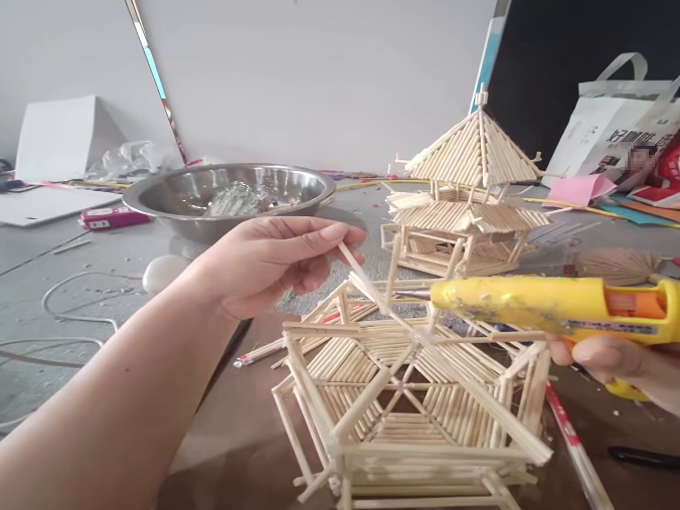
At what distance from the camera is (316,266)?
22.1cm

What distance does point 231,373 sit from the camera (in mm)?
309

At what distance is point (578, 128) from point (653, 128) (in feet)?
0.454

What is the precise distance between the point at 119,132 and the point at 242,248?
1.010 metres

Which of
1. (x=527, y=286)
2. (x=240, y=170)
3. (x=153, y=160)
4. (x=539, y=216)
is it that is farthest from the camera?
(x=153, y=160)

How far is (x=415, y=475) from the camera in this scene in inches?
7.79

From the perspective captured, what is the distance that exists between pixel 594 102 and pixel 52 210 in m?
1.181

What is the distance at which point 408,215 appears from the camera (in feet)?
1.351

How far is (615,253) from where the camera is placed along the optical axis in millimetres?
473

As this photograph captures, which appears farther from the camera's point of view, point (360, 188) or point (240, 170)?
point (360, 188)

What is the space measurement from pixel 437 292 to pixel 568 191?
736 millimetres

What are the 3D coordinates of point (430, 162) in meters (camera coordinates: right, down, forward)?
(0.110, -0.148, 0.379)

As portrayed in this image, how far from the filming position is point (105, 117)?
0.891 meters

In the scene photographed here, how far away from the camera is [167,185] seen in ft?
1.788

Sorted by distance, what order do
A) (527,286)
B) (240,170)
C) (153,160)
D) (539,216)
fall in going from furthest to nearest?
(153,160) > (240,170) > (539,216) > (527,286)

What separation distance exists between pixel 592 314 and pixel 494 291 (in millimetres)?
36

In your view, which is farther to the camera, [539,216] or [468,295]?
[539,216]

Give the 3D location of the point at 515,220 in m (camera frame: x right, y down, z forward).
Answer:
(0.220, -0.057, 0.387)

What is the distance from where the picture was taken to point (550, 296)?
123mm

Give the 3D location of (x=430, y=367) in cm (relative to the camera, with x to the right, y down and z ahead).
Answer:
(8.4, 13.9, 29.0)

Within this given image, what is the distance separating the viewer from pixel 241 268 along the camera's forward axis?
0.591 ft

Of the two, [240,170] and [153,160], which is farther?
[153,160]

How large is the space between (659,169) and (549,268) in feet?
1.859
